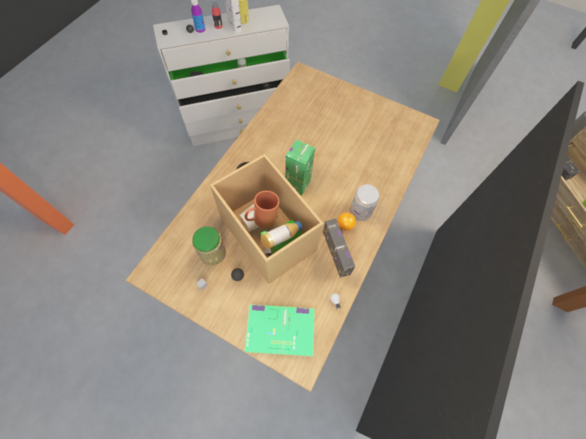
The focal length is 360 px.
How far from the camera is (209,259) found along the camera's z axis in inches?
44.91

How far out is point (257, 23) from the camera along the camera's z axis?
1.911 m

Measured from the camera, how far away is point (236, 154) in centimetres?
140.3

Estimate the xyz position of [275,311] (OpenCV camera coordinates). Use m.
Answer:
(-0.056, 0.286, 1.122)

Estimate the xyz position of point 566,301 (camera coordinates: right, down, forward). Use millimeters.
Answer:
(1447, 432, 1906)

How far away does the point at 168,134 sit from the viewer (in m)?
2.440

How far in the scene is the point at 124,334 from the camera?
1.864m

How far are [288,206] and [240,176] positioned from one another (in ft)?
0.620

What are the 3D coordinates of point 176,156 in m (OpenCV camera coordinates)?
(-0.766, -0.410, 2.361)

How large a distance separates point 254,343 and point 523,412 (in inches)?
60.23

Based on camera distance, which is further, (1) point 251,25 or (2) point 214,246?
(1) point 251,25

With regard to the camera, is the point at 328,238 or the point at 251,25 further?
the point at 251,25

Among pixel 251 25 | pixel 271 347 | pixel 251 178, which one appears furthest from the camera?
pixel 251 25

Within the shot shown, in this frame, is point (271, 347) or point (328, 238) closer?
point (271, 347)

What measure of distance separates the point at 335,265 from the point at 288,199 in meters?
0.273

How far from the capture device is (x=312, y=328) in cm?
110.3

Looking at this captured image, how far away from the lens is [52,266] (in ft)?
6.591

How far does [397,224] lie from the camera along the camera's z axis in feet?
7.194

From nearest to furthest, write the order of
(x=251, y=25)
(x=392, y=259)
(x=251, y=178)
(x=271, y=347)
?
(x=271, y=347)
(x=251, y=178)
(x=251, y=25)
(x=392, y=259)

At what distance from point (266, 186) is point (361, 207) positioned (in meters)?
0.347

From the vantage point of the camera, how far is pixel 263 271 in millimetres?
1127

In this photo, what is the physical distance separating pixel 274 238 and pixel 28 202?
56.86 inches

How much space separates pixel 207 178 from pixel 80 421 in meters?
1.333
